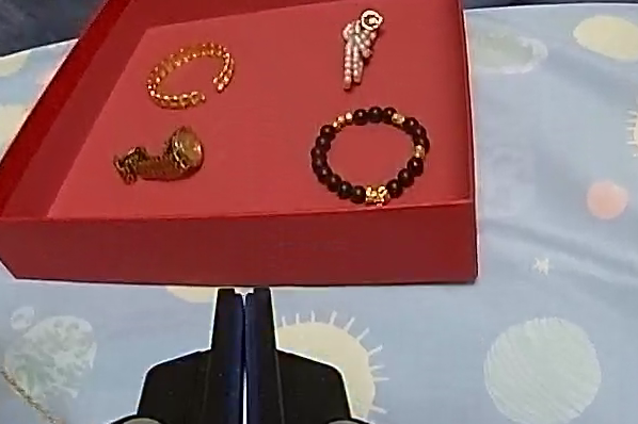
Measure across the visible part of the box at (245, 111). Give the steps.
Physical size ≈ 24.9 cm
Edges: (26, 120), (469, 102)
Apparent size = sqrt((469 - 26)^2 + (120 - 102)^2) = 443 px
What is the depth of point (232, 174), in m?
0.353
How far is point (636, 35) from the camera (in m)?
0.343
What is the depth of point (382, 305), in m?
0.264
